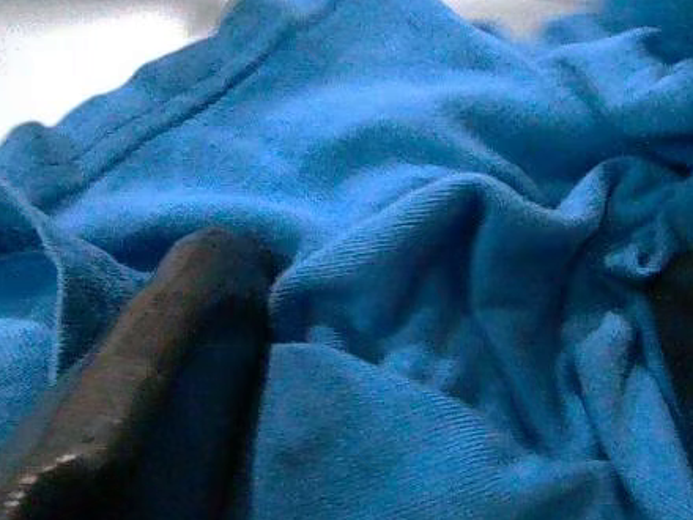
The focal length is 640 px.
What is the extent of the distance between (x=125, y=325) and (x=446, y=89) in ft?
0.230

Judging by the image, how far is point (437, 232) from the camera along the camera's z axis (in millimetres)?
90

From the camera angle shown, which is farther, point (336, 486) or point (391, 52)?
point (391, 52)

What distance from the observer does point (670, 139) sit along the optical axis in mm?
97

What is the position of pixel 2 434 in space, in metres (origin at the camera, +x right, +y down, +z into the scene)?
(-0.040, 0.020, 0.080)

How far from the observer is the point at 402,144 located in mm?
105

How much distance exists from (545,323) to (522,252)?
13 mm

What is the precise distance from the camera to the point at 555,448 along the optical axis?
8.7 centimetres

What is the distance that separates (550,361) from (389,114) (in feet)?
0.158

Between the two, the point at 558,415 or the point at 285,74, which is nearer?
the point at 558,415

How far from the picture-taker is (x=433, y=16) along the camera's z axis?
0.399 ft

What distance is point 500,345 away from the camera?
0.094 metres

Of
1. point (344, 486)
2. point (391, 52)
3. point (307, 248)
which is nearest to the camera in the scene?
point (344, 486)

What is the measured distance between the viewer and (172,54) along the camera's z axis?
0.404 ft

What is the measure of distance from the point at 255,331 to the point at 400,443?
25 millimetres

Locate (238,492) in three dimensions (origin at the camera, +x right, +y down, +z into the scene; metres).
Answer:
(-0.013, 0.028, 0.079)

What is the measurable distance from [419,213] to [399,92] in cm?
3.4

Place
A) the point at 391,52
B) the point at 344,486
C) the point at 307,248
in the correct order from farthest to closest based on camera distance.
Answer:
the point at 391,52, the point at 307,248, the point at 344,486

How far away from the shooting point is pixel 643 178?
0.098 m

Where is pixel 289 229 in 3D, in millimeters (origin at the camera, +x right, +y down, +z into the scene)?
(-9, -5, 100)

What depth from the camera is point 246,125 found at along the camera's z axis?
0.390 feet

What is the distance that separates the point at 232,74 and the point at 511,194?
6.1 centimetres

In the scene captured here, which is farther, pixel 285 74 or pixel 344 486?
pixel 285 74
